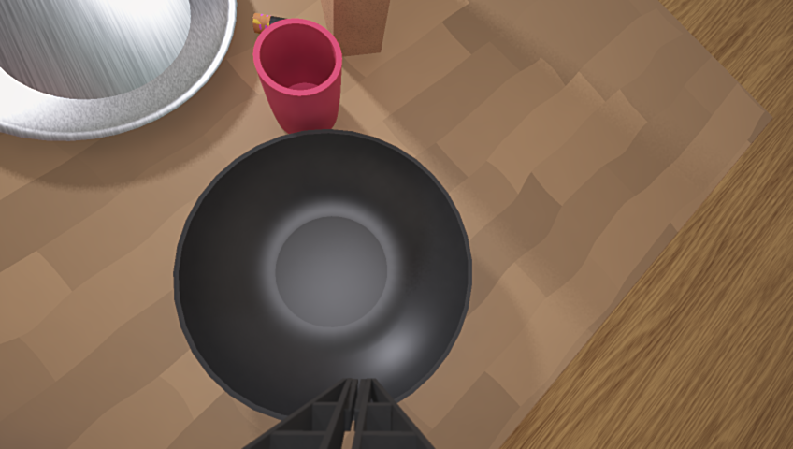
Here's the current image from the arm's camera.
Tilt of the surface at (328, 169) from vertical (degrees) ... 49
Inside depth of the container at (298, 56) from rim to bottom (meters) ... 0.064
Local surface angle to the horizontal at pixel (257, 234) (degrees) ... 29
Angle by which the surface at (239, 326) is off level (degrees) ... 39
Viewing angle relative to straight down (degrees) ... 15
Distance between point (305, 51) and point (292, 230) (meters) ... 0.127
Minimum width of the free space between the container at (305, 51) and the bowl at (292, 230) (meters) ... 0.009
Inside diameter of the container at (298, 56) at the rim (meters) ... 0.046
